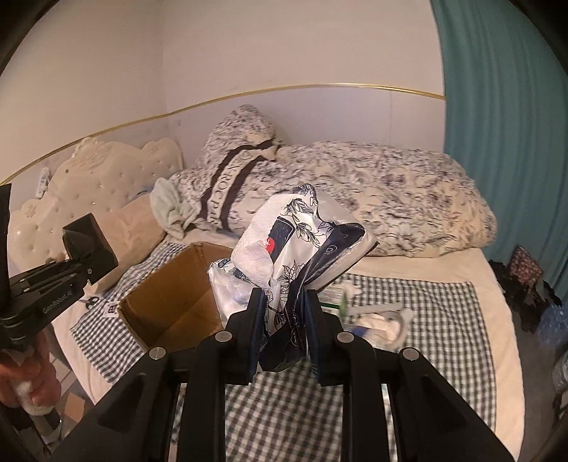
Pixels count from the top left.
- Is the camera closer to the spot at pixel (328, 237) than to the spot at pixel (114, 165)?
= Yes
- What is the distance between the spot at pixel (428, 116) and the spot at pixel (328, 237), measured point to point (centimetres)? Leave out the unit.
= 128.9
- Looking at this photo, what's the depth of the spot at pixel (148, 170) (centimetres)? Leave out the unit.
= 138.5
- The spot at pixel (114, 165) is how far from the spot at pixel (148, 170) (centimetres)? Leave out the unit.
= 30.9
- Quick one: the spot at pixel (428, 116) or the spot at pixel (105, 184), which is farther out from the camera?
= spot at pixel (105, 184)
